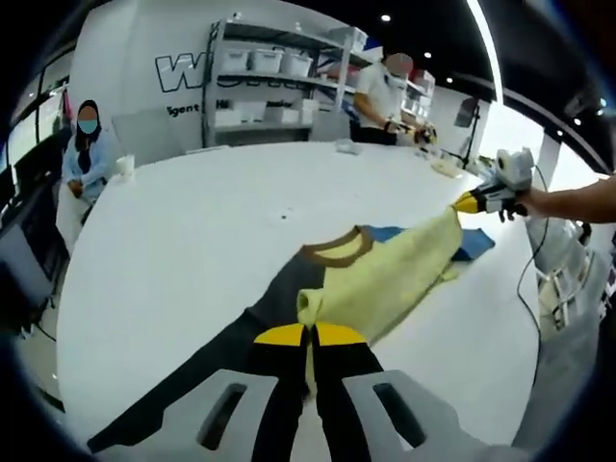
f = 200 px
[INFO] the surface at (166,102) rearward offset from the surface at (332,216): 1041 millimeters
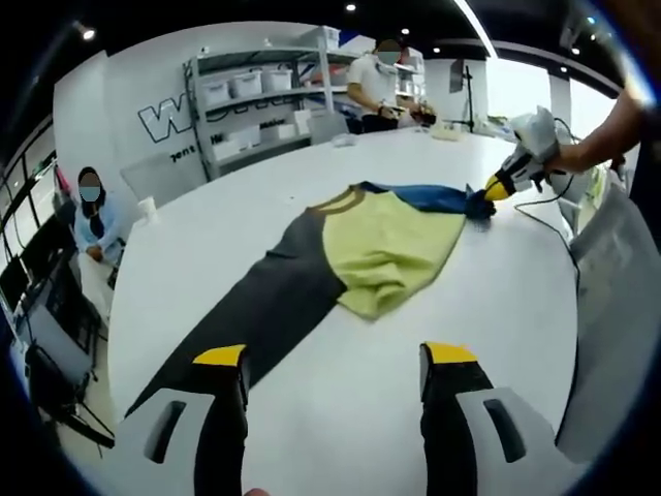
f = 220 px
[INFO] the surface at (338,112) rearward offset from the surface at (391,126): 1497 millimeters
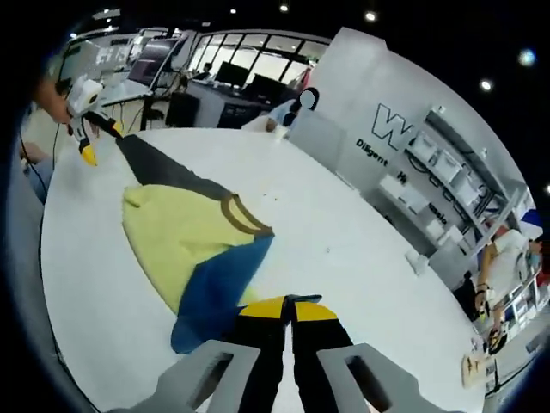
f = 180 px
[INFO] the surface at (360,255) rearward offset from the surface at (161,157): 97 millimeters
